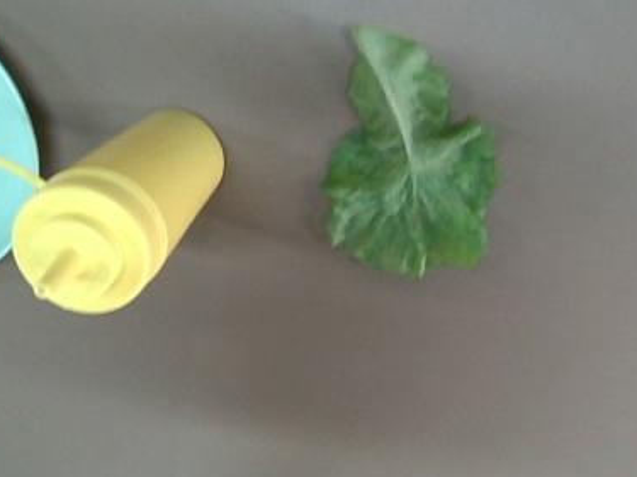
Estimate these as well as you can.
How wide is the leaf, so I know how far to open the claw in cm? Tell me briefly.
Answer: Around 10.6 centimetres across.
Tell me how far into the scene the leaf sits, measured from the camera. Report lengths in cm. Tell me briefly.
Answer: Roughly 42.5 centimetres from the viewpoint.
